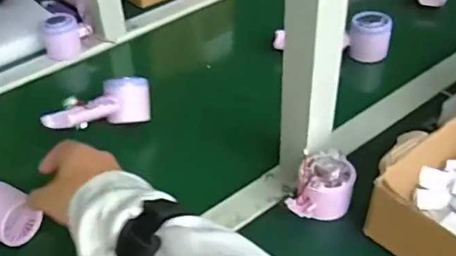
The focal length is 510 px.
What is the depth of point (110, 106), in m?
0.60
